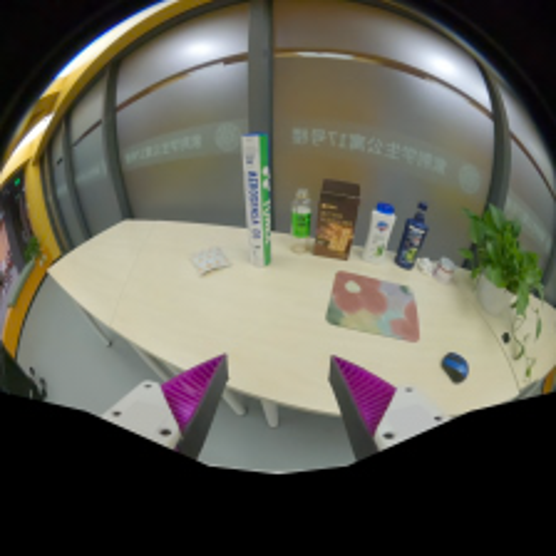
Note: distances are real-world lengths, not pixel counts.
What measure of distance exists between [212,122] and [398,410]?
960mm

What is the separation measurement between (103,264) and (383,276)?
109.9cm

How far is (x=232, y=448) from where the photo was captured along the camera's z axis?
0.81 meters

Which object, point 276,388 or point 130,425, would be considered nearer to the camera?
point 130,425

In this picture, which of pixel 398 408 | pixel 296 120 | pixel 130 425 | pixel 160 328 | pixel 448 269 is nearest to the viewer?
pixel 130 425

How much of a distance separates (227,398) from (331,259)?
0.68 m

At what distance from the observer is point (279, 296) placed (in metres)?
0.57

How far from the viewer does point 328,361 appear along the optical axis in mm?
427

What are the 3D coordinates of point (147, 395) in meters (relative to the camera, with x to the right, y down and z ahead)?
(-0.067, 0.061, 0.083)

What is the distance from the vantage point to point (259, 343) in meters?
0.46

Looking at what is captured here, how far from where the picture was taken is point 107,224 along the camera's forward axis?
1.21 m

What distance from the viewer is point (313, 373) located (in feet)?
1.33

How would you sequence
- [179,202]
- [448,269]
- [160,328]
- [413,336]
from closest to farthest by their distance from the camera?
[413,336] < [160,328] < [448,269] < [179,202]

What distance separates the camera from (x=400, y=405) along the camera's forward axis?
0.257 ft

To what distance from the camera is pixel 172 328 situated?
488 millimetres

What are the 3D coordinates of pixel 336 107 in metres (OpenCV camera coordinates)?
(0.198, -0.577, 0.549)

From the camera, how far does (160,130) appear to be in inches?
28.28

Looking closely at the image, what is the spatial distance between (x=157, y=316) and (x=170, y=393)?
1.639 ft

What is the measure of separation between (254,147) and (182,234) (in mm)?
560

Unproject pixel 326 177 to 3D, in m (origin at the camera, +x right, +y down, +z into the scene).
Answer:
(0.179, -0.372, 0.737)

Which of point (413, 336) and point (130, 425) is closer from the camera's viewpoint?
point (130, 425)

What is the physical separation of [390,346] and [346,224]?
36.5 cm
